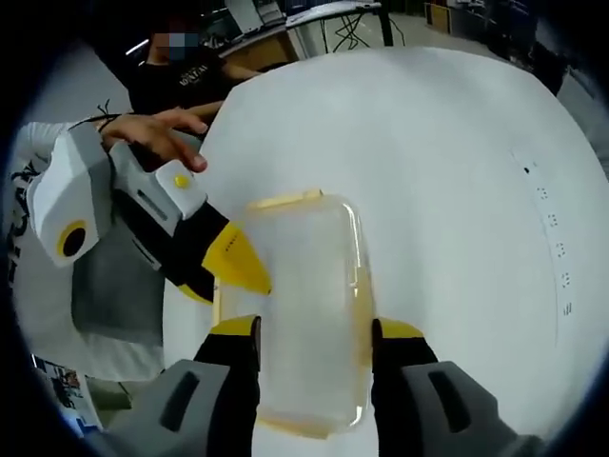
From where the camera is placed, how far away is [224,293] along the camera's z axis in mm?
143

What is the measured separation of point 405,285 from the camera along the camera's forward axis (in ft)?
0.552

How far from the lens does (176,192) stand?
0.084 m

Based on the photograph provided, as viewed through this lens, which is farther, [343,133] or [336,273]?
[343,133]

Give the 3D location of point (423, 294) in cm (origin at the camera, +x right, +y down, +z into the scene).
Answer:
(10.3, 5.8, 15.9)

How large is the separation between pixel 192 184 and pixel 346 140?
21.7 cm

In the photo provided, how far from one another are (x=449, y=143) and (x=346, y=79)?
0.825 ft

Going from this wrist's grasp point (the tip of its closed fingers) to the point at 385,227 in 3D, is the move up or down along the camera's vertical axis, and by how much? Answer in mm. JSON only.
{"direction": "up", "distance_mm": 60}

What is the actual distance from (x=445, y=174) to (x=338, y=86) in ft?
0.893

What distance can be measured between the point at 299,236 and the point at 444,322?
0.175 m

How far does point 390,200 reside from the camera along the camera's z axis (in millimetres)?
203

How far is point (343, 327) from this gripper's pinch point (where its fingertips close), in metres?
0.057

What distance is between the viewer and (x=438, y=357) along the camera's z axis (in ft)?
0.431

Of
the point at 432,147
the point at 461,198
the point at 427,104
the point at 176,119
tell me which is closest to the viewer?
the point at 176,119

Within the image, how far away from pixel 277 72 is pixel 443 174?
0.521 metres

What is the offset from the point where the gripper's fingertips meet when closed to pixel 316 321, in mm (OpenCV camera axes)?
(-7, 31, 52)

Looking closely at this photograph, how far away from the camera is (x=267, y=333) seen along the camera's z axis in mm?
188

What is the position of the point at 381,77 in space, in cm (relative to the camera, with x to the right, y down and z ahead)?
(13.8, -30.9, 29.8)

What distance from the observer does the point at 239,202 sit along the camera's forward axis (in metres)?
0.268

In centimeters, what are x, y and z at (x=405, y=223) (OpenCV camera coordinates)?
(9.5, -0.9, 18.9)

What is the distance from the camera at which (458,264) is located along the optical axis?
0.157 metres

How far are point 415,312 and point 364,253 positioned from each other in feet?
0.250

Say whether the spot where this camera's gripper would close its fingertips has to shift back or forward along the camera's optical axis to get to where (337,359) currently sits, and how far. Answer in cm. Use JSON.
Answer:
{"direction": "forward", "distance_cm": 3.2}

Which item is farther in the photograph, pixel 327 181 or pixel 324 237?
pixel 327 181

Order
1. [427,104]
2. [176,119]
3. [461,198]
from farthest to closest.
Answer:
[427,104] → [461,198] → [176,119]

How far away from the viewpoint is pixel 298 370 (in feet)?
0.542

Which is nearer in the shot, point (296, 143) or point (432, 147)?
point (432, 147)
